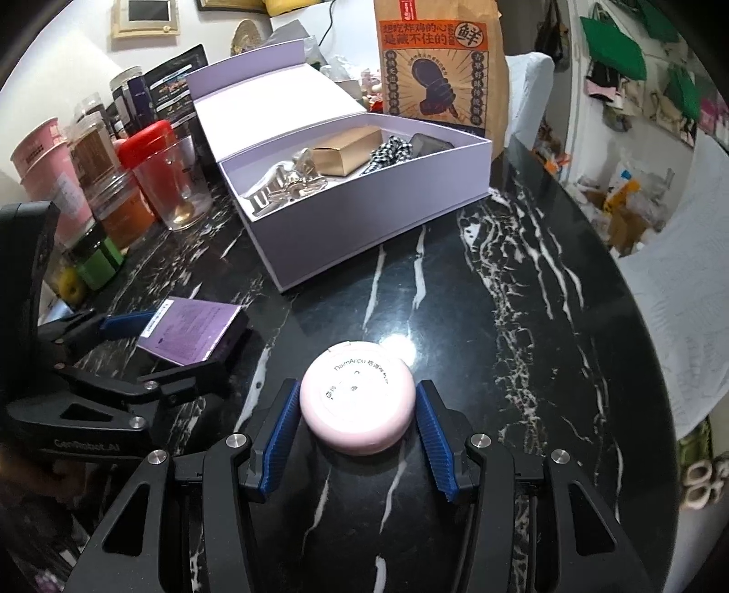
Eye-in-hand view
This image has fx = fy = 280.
(1) Could you check if the point at column 138, row 382 is closer to the camera than 0.041 m? Yes or no?
Solution: no
(2) please estimate depth for the point at column 463, row 247
(in m) Roughly is fine.
Solution: 0.19 m
(3) closer to camera: the point at column 325, row 206 or the point at column 519, row 526?
Solution: the point at column 519, row 526
(4) Is the point at column 466, row 470 in excess of 0.1 m from the lens? Yes or no?
Solution: no
(5) Which object, the point at column 527, row 216 or the point at column 376, row 115, has more distance to the camera?
Solution: the point at column 376, row 115
